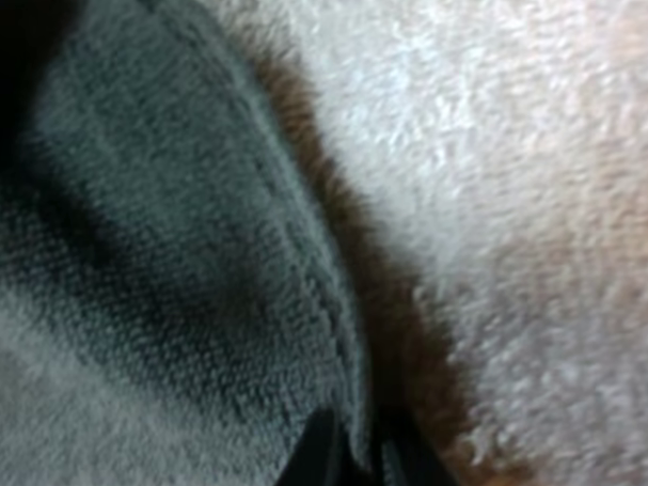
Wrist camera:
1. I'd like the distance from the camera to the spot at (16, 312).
That's 5.4 inches.
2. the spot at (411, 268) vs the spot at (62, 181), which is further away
I think the spot at (62, 181).
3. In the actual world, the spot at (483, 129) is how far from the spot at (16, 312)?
Best guess: 4.0 inches.
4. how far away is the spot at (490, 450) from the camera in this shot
Estimated at 4.5 inches.
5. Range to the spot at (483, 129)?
I'd say 3.9 inches.
